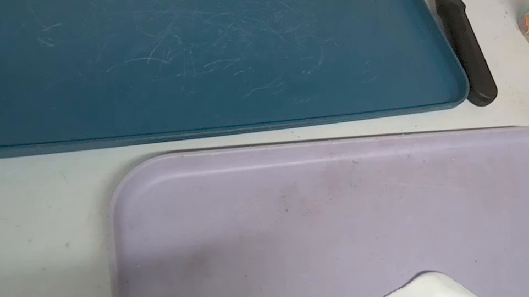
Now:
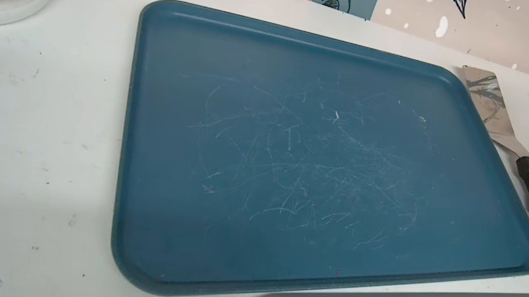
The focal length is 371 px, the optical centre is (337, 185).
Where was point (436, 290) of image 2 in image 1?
[357, 131]
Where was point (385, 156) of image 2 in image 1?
[287, 1]
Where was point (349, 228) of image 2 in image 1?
[247, 76]
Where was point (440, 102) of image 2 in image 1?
out of view
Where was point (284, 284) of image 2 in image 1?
[167, 137]
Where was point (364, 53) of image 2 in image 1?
out of view
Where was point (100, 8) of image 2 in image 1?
out of view
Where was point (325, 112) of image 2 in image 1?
out of view
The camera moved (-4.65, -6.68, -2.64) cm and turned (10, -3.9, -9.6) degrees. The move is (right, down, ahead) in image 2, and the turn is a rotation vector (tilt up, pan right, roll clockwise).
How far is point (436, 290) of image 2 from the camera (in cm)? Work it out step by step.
Same point in image 1: (357, 131)
Lens distortion: small, but non-square pixels can throw off triangulation
Estimated depth ≈ 30.9 cm
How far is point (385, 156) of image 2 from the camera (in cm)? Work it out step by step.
Same point in image 1: (287, 1)
Lens distortion: small, but non-square pixels can throw off triangulation
Estimated depth ≈ 36.5 cm
